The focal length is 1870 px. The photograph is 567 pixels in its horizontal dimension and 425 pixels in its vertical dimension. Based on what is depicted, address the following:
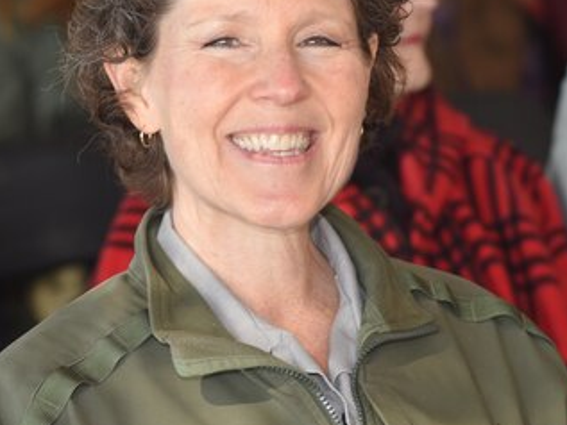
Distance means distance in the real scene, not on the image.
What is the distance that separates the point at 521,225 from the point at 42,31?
1.68 meters

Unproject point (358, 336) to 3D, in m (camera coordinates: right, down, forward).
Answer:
(0.08, 0.13, 1.94)

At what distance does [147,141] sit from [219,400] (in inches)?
15.5

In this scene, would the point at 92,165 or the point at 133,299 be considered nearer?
the point at 133,299

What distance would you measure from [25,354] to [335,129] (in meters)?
0.41

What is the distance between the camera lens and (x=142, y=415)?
180cm

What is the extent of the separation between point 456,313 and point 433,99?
91 cm

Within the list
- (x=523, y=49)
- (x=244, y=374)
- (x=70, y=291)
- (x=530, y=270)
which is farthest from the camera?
(x=523, y=49)

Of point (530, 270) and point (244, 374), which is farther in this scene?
point (530, 270)

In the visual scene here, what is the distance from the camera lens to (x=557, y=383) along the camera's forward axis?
79.4 inches

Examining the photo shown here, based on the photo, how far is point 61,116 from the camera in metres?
4.12

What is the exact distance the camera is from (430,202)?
278 cm

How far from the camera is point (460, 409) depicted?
6.34 ft

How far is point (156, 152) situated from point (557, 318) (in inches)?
34.4

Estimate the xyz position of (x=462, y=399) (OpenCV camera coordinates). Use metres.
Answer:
(0.19, 0.19, 1.94)

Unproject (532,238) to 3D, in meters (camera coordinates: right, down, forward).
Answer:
(0.37, 0.04, 2.79)

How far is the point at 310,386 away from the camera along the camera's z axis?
1.85 meters

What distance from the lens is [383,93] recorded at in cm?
220

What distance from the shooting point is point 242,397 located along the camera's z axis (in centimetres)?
183

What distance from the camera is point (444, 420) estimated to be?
6.27ft

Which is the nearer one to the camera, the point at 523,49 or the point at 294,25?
the point at 294,25

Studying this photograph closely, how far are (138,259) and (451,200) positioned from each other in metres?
0.95

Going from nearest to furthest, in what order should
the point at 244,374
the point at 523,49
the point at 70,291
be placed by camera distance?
the point at 244,374 < the point at 70,291 < the point at 523,49
